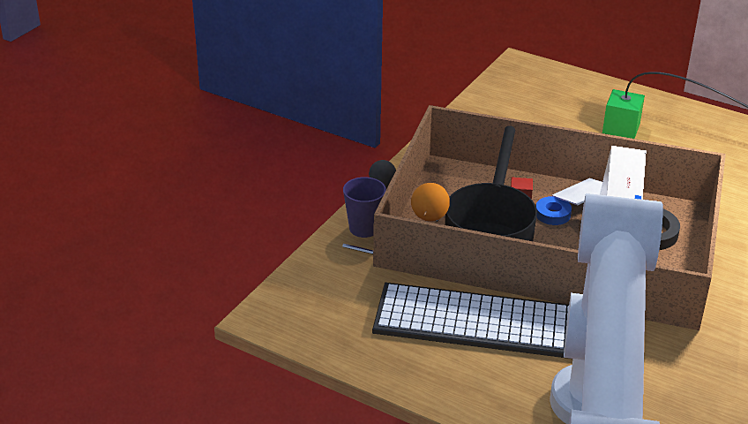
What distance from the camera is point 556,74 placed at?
2.86 meters

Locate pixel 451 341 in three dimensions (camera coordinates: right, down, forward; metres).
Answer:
(0.133, 0.223, 2.095)

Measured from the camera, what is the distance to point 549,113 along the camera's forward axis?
8.912 feet

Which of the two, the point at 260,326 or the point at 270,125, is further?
the point at 270,125

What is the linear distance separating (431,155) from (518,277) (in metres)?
0.47

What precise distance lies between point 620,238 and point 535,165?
81.3 centimetres

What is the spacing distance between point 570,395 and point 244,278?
167.5cm

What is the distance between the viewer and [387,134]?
410.3 centimetres

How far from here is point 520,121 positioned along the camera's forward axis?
246.2 cm

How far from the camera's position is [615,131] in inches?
103.74

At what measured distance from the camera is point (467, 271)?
2211 millimetres

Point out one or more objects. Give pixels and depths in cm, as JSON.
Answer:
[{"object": "keyboard", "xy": [472, 319], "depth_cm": 212.7}, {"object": "tile", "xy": [579, 191], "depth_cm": 240.3}]

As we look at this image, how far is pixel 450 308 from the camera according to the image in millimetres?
2149

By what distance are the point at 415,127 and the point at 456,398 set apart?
7.312 feet

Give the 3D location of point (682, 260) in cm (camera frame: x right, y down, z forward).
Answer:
(58.3, 9.1, 229.1)

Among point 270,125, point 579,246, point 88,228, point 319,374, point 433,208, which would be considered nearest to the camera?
point 579,246

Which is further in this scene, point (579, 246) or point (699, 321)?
point (699, 321)

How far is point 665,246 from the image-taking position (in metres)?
2.31
